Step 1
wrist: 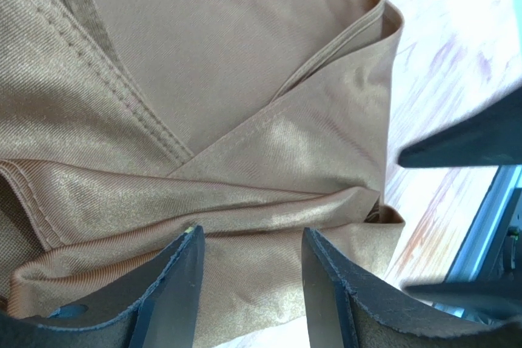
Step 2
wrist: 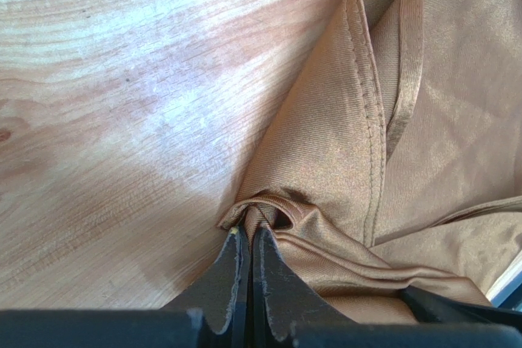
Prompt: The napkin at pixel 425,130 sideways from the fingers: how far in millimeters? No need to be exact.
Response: right 85 millimetres

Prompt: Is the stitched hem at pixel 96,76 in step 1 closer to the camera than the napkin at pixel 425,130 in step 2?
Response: yes

